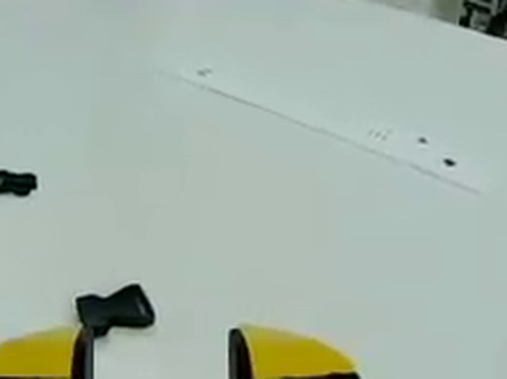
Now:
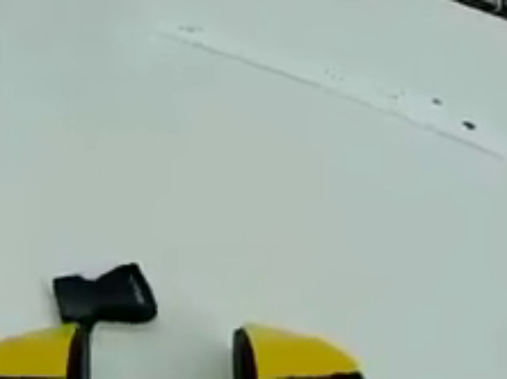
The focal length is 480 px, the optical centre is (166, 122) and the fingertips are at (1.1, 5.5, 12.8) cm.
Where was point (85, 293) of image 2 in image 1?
[99, 309]
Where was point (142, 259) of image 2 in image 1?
[145, 279]
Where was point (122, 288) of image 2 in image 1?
[128, 303]
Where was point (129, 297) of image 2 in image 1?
[133, 310]
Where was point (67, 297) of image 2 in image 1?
[86, 314]
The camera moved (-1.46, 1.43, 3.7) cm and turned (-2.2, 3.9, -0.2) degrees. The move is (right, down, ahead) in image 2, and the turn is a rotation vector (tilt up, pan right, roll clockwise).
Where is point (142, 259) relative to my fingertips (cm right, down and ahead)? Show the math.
In image 1: (145, 279)
Lens distortion: small
With the camera's turn undone = (145, 279) rotated by (2.2, -3.9, 0.2) degrees = (112, 259)
Parallax in x = 112 − 142 = -30 px
Pixels from centre = 112 − 166 = -54 px
Depth = (focal length × move right − pixels from centre × move ahead) ÷ parallax = (480 × (-1.46) − (-54) × 3.7) ÷ (-30) = (-700.8 − (-199.8)) ÷ (-30) = -501 ÷ (-30) = 16.7 cm
Right of the camera = (x − centre x) × depth ÷ focal length = (142 − 166) × 16.7 ÷ 480 = -0.8 cm
Down from the camera = (y − centre y) × depth ÷ focal length = (259 − 122) × 16.7 ÷ 480 = 4.8 cm
Offset = (right, down, depth) − fingertips = (-0.8, 4.8, 16.7) − (1.1, 5.5, 12.8) = (-1.9, -0.7, 3.9) cm
Between the fingers? no
